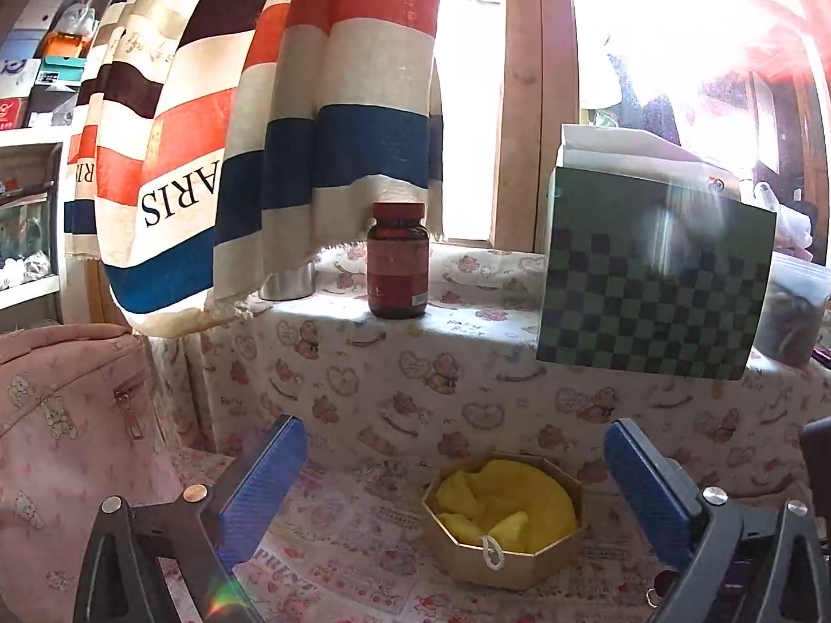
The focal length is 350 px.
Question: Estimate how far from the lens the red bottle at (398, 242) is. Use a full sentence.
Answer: The z-distance from the camera to the red bottle at (398, 242) is 288 mm.

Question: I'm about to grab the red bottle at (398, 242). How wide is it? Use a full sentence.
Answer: The estimated width of the red bottle at (398, 242) is 53 mm.

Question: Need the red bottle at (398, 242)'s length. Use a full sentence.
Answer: Based on the photo, the length of the red bottle at (398, 242) is estimated at 101 mm.

